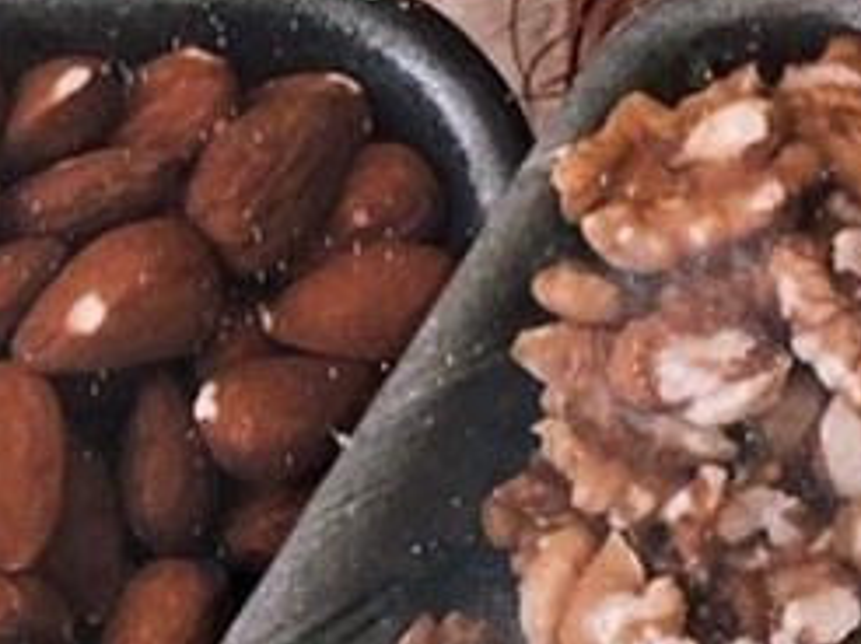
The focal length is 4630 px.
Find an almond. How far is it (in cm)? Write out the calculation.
Location: (124, 302)
Endpoints: (12, 351), (218, 264)
Apparent span = sqrt((218 - 12)**2 + (351 - 264)**2) = 224 px
Real span ~ 2.2 cm
Distance = focal length * real span / apparent span = 4630 * 2.2 / 224 = 45.5 cm
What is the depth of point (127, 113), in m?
0.469
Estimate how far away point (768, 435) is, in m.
0.440
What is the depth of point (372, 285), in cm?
46.4
